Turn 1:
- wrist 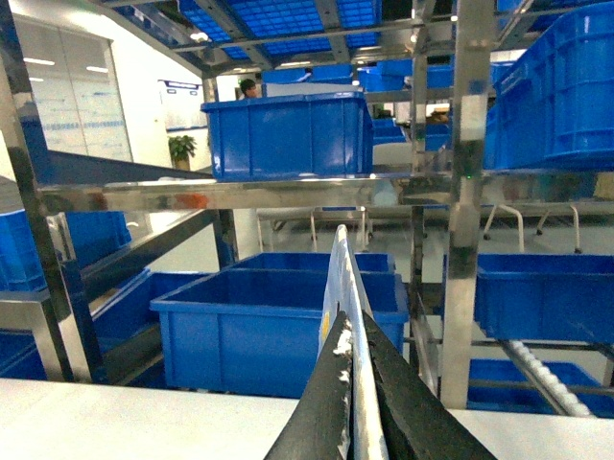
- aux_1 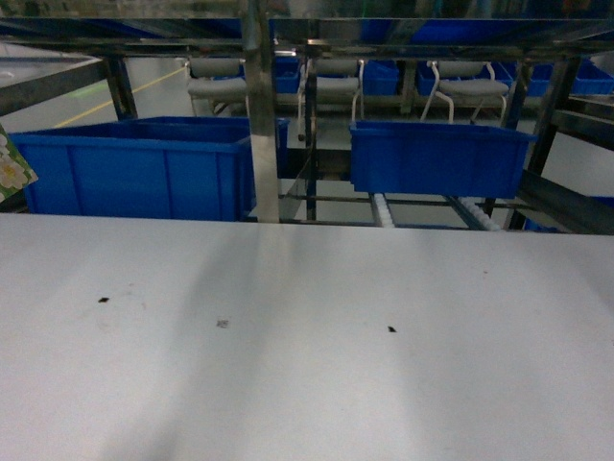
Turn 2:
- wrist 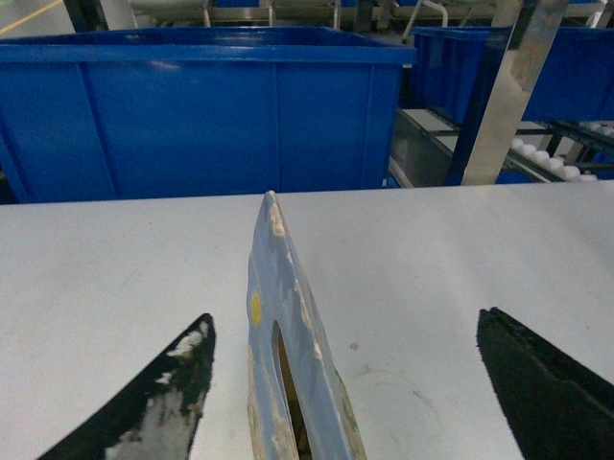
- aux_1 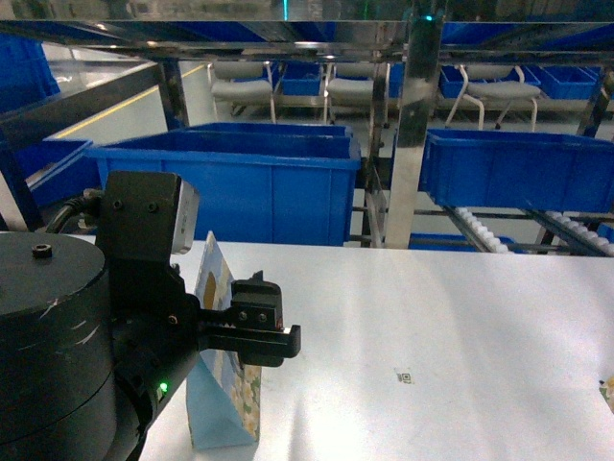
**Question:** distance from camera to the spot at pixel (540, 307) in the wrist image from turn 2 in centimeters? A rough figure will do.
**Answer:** Its depth is about 29 cm.

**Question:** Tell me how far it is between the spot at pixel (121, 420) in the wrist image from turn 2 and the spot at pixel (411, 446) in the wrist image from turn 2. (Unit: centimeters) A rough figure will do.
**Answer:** My estimate is 19 cm.

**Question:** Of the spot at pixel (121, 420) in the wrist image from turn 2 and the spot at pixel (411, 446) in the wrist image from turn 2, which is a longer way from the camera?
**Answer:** Farther: the spot at pixel (411, 446) in the wrist image from turn 2

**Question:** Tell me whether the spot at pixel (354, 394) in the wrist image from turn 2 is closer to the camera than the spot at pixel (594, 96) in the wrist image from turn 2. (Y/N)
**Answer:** Y

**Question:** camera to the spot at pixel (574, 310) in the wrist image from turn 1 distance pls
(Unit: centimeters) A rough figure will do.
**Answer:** It's 93 cm away.

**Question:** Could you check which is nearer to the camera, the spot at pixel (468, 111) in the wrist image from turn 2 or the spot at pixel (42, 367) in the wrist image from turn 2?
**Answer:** I'd say the spot at pixel (42, 367) in the wrist image from turn 2.

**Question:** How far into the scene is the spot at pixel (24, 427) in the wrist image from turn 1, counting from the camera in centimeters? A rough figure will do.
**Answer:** Roughly 59 cm from the viewpoint.

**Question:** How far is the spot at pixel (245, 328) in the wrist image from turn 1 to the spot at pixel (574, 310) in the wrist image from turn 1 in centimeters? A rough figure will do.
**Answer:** Around 79 cm.

